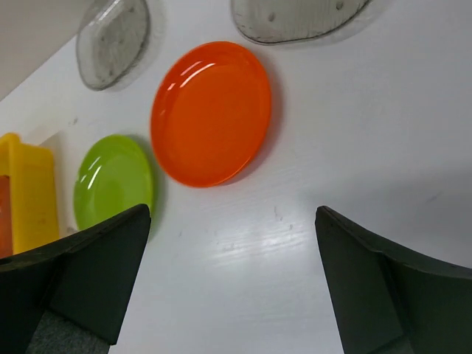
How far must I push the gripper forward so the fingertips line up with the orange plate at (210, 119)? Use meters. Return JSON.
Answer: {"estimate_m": 0.160}
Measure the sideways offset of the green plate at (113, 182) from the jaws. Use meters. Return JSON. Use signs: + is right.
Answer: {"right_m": -0.162}
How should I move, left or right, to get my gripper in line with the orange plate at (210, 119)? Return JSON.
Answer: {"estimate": "left"}
